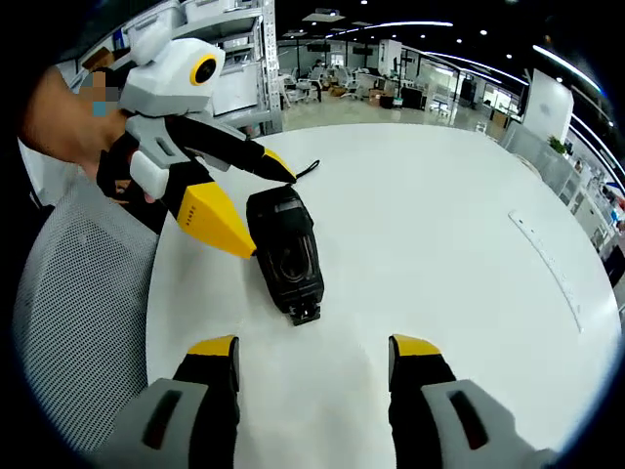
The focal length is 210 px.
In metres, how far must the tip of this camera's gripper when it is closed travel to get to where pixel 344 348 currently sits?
0.044

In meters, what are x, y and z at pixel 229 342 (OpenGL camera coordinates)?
(-0.044, -0.052, -0.091)

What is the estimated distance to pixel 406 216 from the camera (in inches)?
10.03

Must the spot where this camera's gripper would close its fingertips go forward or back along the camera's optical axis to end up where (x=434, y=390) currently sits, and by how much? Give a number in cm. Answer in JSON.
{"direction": "back", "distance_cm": 7.3}

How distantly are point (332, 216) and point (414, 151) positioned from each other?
0.974 feet

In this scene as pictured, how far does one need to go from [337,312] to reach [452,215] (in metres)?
0.225

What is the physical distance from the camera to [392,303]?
179 millimetres

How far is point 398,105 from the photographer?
3.571m

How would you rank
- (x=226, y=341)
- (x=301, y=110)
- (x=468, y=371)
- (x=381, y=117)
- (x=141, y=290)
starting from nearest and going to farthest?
(x=226, y=341)
(x=468, y=371)
(x=141, y=290)
(x=381, y=117)
(x=301, y=110)

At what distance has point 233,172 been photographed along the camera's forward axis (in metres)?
0.348

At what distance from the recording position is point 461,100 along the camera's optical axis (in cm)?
350.9

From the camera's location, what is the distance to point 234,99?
0.869 meters

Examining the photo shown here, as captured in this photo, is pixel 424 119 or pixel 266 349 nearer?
pixel 266 349

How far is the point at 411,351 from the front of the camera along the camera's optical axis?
84 millimetres

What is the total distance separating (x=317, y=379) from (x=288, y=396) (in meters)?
0.028

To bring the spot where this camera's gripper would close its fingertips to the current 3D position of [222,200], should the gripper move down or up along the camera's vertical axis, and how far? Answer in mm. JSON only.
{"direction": "up", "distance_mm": 84}

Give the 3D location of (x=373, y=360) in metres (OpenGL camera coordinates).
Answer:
(0.049, -0.097, -0.146)

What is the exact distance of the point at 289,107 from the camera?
3619 millimetres

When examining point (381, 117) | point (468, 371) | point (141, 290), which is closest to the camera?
point (468, 371)

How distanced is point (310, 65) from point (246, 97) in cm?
458.2

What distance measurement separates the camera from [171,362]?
13.8cm

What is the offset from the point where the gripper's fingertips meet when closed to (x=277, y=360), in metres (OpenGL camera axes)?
(-0.034, -0.036, -0.024)

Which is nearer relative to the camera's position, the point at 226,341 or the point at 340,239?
the point at 226,341

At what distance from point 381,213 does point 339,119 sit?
10.965 feet

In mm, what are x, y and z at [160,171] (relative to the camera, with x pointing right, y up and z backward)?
(-79, 36, -80)

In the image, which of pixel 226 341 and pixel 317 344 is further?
pixel 317 344

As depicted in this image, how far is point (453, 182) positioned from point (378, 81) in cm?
499.5
